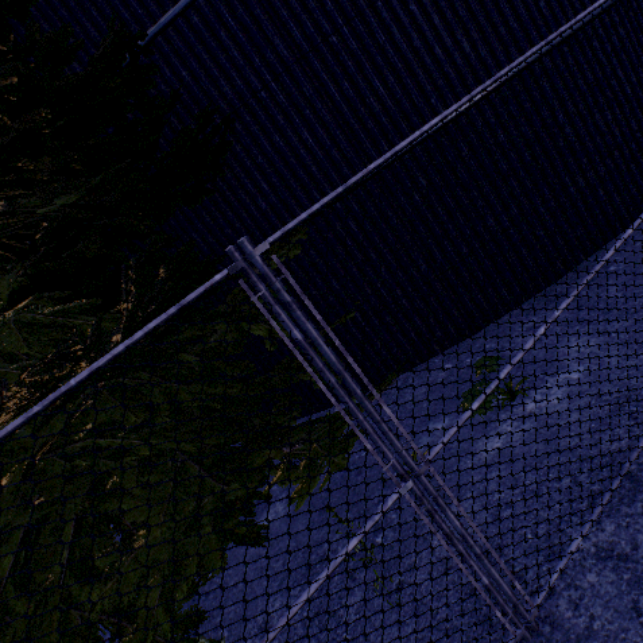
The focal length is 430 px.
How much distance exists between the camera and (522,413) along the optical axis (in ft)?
15.1

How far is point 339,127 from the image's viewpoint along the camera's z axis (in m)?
5.75

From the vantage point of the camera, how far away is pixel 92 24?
581cm

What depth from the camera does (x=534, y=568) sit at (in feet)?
10.6

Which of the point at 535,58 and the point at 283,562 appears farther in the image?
the point at 535,58

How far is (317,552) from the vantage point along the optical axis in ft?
16.2

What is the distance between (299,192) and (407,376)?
331 centimetres

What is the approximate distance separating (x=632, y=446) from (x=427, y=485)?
6.99 feet

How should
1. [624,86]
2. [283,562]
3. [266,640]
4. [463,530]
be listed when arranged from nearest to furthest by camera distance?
[266,640] → [463,530] → [283,562] → [624,86]

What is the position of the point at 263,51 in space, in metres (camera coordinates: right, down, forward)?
(-0.74, -3.57, 5.53)

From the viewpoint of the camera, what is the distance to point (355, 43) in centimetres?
542

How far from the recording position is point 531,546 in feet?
11.1

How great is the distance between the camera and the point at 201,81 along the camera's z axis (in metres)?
5.79

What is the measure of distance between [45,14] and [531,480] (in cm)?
825

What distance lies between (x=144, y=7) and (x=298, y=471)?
6034 mm

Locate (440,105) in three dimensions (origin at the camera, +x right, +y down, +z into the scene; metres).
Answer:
(1.64, -2.97, 5.62)

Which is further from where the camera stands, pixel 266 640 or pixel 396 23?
pixel 396 23

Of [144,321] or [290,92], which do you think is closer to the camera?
[144,321]

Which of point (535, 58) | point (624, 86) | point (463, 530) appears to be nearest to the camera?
point (463, 530)

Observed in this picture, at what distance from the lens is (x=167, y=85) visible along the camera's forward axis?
233 inches

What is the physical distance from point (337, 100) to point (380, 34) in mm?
993

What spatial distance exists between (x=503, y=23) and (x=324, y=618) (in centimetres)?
731

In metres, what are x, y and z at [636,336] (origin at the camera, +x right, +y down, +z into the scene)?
(3.39, 0.15, 4.40)
